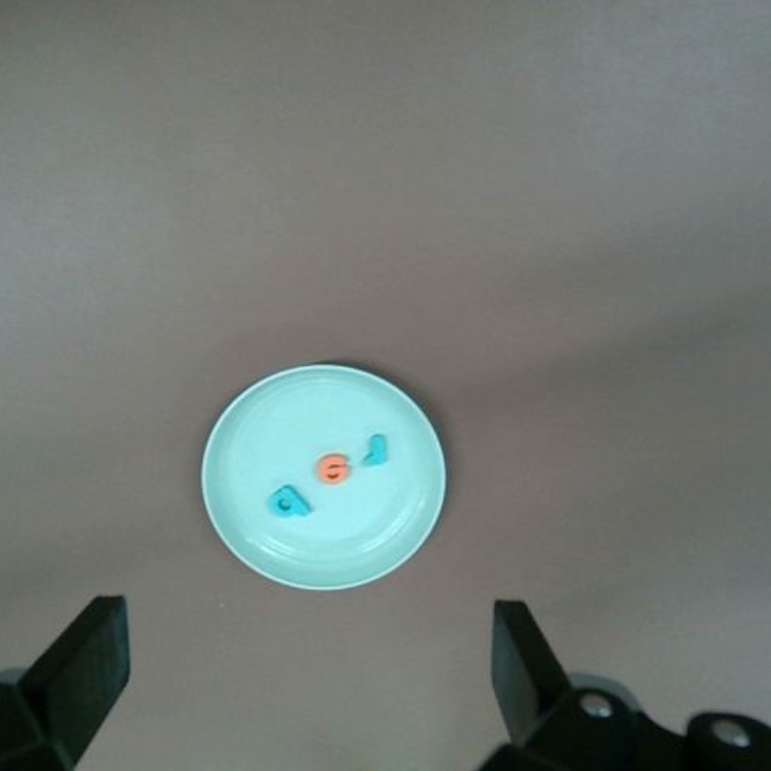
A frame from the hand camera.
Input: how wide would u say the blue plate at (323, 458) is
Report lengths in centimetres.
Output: 20
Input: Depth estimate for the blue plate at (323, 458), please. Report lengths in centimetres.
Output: 52
